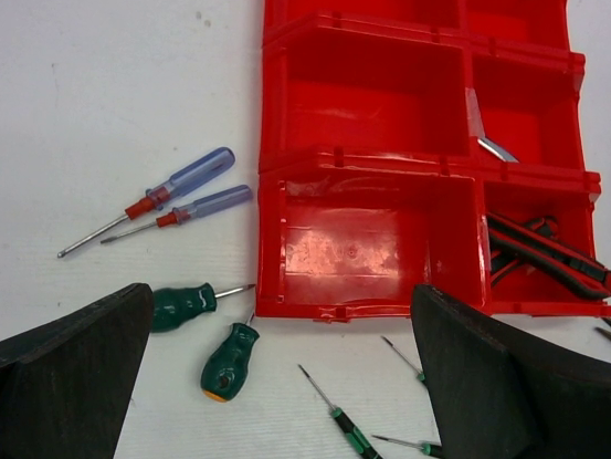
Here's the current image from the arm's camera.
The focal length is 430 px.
Report the depth value at the surface at (454, 426). Use cm.
Answer: 10.9
What distance separates the red containers at pixel (349, 240) from the camera, in cm?
Answer: 39.6
Let me know the depth of the surface at (565, 282). Use cm.
Answer: 39.7
